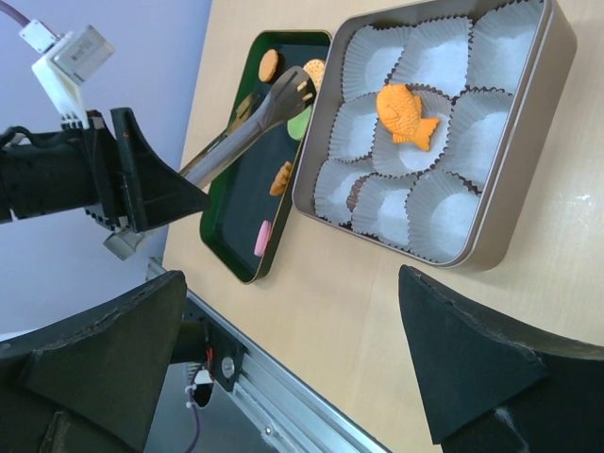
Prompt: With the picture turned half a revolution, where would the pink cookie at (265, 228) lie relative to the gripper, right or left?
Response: right

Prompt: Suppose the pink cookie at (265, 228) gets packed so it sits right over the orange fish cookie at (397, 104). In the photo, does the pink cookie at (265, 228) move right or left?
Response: right

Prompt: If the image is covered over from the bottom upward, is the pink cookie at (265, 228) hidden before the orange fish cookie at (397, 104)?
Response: yes

